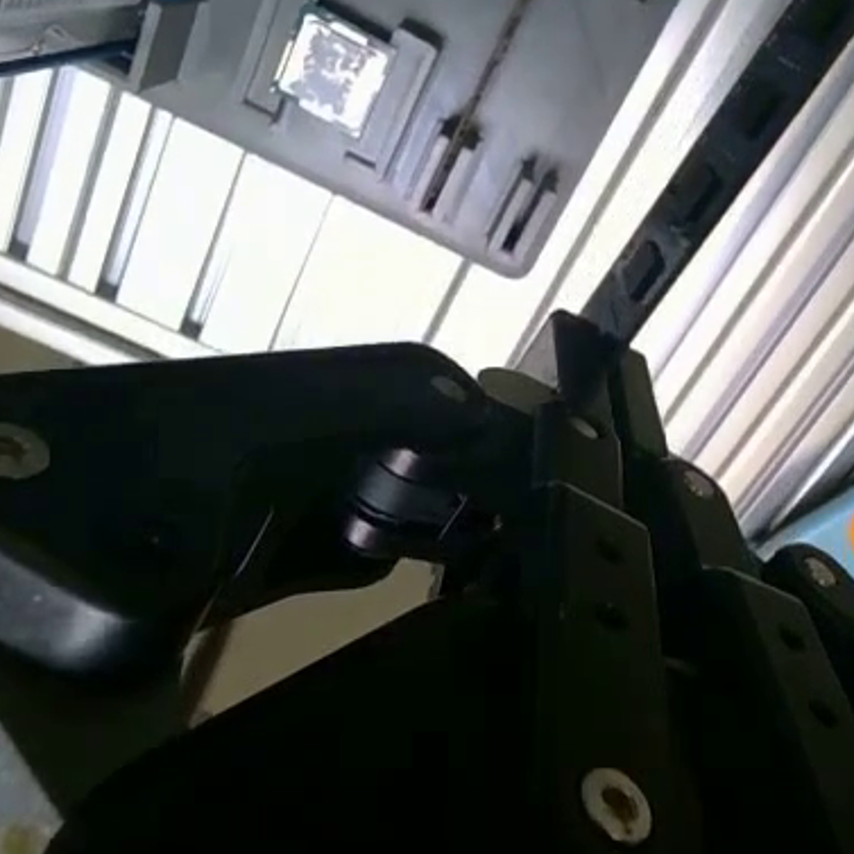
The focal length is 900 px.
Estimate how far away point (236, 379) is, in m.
0.094
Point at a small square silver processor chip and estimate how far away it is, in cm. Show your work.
Pixel: (334, 71)
Opposite edges: (288, 46), (376, 92)
Size in pixels = √((376 − 288)² + (92 − 46)²) = 99 px
True size ≈ 3.6 cm
Depth = focal length × true size / size in pixels = 900 × 3.6 / 99 = 32.7 cm
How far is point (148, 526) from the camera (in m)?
0.072
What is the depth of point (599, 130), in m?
0.357
